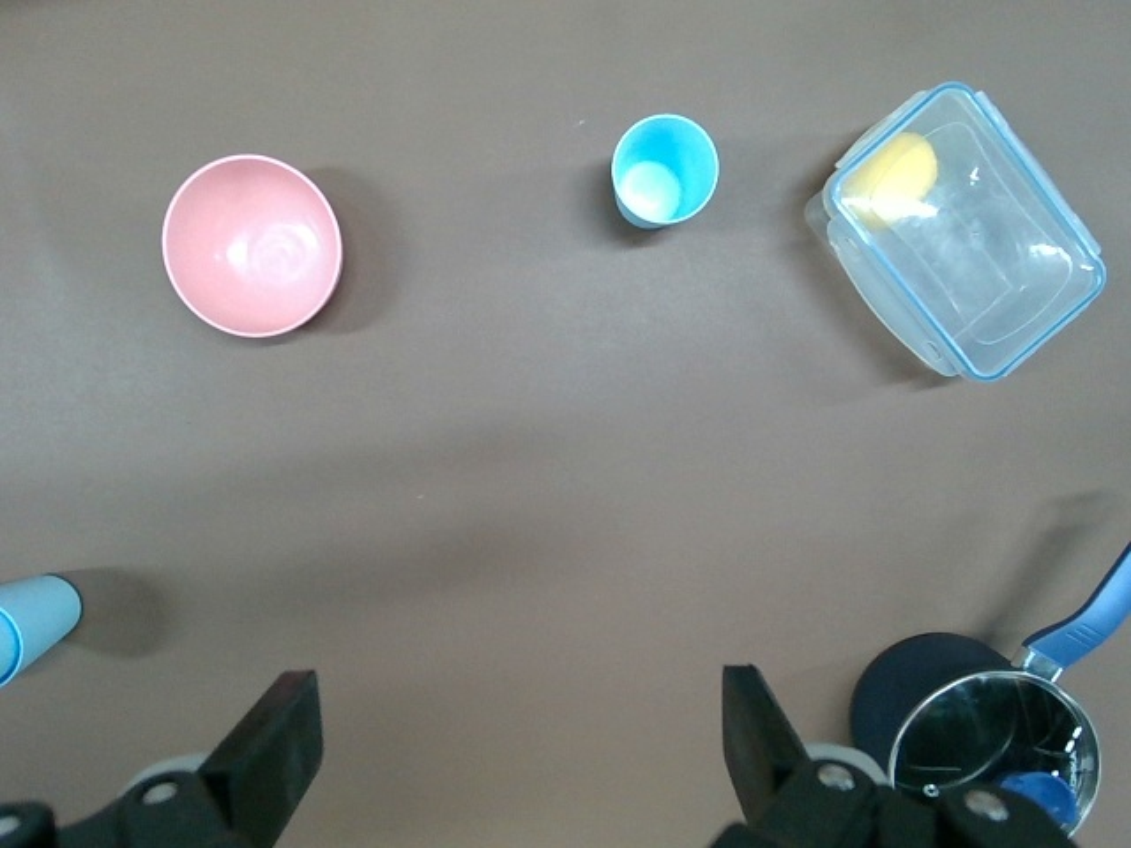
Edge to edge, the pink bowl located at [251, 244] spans 133 mm.
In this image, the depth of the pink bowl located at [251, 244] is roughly 551 mm.
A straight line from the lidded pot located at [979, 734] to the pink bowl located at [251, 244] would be 737 mm long.
